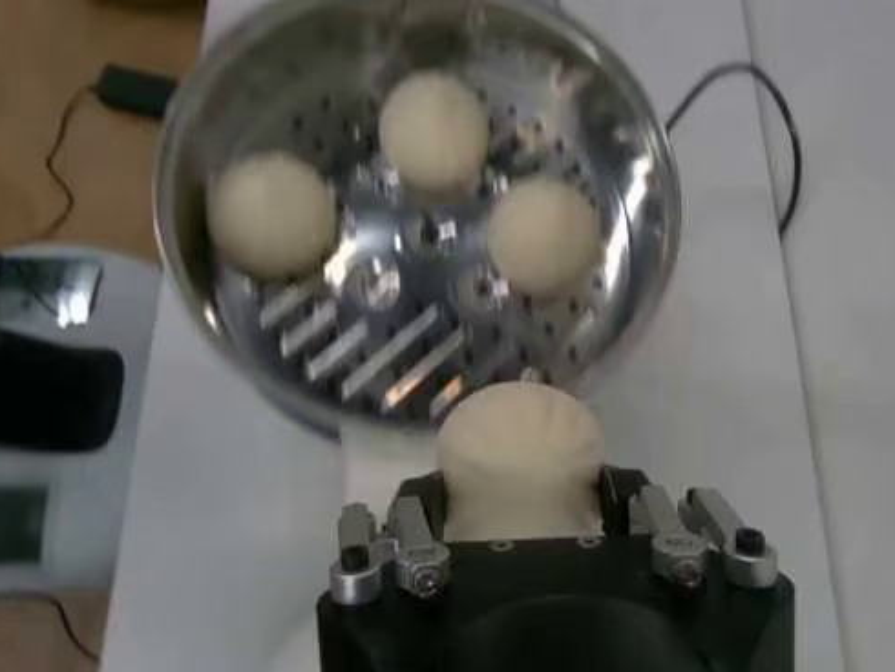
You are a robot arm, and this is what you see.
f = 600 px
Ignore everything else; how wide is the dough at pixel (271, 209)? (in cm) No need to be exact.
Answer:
7 cm
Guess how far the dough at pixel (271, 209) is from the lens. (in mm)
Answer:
353 mm
